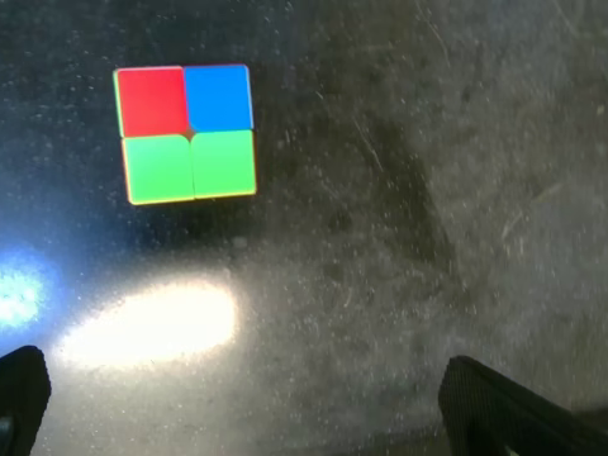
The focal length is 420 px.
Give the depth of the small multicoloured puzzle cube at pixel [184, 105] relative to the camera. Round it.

16 centimeters

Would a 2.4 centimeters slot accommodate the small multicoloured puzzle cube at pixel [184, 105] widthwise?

No

